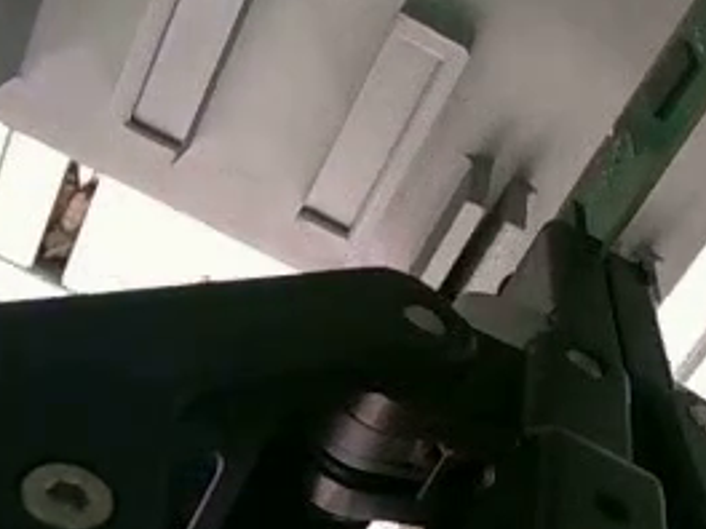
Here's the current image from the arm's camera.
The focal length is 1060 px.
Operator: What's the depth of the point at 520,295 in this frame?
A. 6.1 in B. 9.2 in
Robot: A. 6.1 in
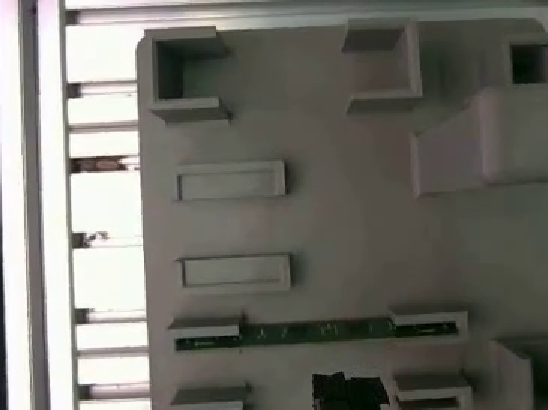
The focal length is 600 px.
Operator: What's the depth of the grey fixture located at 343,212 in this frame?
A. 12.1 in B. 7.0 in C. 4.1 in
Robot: A. 12.1 in
